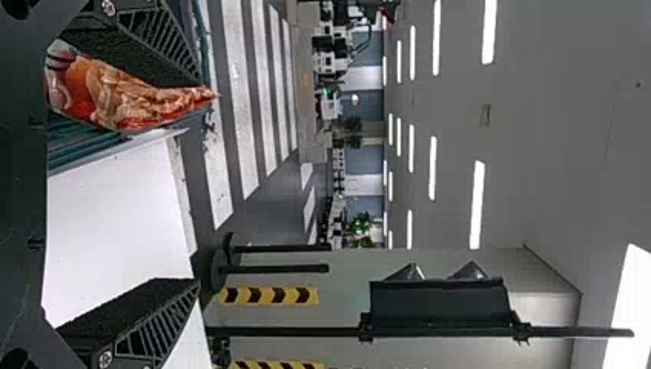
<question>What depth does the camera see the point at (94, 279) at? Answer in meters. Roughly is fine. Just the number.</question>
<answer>0.45</answer>
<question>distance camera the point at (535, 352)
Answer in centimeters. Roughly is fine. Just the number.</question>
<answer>253</answer>
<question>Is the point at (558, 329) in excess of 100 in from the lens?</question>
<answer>no</answer>
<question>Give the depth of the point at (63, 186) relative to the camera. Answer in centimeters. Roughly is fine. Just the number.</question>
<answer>40</answer>
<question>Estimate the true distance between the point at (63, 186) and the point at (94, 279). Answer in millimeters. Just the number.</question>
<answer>132</answer>
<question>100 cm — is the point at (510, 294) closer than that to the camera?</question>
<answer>no</answer>
